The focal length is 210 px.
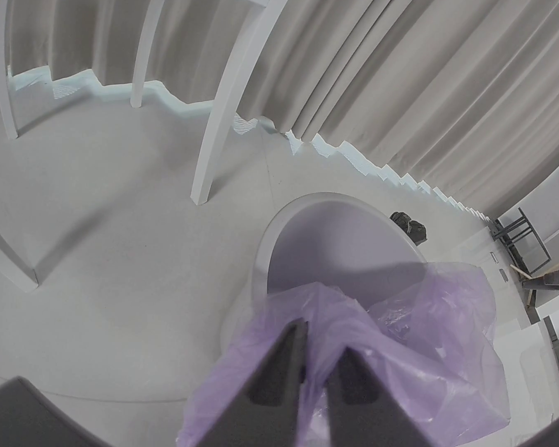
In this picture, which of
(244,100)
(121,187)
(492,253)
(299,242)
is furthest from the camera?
(492,253)

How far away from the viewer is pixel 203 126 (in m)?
0.57

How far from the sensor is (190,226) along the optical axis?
390 millimetres

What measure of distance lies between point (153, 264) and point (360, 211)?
0.32m

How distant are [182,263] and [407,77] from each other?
89.1 centimetres

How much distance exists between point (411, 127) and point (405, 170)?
264 millimetres

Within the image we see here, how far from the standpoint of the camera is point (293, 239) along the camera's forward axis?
240mm

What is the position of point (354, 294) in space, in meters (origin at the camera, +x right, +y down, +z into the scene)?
(0.112, 0.109, 0.305)

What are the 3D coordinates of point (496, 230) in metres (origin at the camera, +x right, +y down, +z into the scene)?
(2.801, 0.139, 1.946)

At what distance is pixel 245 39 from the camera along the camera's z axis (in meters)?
0.20

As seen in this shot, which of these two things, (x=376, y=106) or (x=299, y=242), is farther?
(x=376, y=106)

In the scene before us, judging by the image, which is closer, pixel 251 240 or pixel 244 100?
pixel 251 240

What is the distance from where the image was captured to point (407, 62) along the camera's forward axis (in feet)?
1.72

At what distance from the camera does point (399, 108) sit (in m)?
0.69

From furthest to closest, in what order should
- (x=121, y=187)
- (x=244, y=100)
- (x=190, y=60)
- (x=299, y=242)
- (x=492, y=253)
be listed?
1. (x=492, y=253)
2. (x=244, y=100)
3. (x=190, y=60)
4. (x=121, y=187)
5. (x=299, y=242)

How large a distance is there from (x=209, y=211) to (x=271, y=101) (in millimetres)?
451

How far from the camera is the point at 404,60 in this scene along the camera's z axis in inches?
19.87

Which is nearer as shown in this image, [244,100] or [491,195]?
[244,100]

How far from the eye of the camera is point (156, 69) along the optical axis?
518 millimetres

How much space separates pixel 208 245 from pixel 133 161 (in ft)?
0.82

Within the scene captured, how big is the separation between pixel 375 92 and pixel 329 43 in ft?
0.84

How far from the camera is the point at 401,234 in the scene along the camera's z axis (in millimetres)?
237

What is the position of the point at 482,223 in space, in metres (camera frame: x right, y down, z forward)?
(2.146, 0.032, 1.674)
